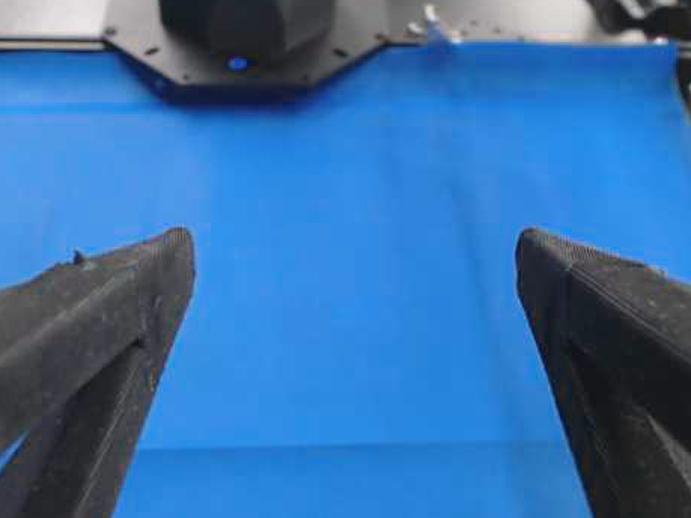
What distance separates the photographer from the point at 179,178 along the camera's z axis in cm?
58.6

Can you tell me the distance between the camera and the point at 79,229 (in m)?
0.550

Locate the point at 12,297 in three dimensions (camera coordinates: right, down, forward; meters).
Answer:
(-0.042, 0.005, 0.122)

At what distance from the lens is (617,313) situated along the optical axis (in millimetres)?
117

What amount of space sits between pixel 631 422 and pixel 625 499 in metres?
0.012

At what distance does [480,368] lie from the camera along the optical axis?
49.5 centimetres

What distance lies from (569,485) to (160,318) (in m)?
0.341

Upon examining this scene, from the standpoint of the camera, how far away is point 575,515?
438 mm

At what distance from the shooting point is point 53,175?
582 mm

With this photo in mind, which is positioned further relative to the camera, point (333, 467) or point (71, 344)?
point (333, 467)

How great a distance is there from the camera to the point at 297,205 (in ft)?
1.886

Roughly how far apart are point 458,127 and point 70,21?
0.306 m

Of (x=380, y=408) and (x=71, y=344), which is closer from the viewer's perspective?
(x=71, y=344)

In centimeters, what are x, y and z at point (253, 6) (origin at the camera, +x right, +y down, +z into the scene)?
(-6.0, -16.6, 62.4)

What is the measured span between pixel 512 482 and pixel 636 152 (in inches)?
10.95

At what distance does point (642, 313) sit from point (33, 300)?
74mm

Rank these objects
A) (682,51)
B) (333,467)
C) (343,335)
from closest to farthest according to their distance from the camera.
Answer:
1. (333,467)
2. (343,335)
3. (682,51)

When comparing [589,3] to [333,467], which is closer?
[333,467]

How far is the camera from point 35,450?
0.436 feet

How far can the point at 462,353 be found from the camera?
19.77 inches

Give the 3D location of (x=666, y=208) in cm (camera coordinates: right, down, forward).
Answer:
(19.9, -3.1, 59.4)

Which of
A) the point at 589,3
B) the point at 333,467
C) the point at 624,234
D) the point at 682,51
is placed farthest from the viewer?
the point at 589,3
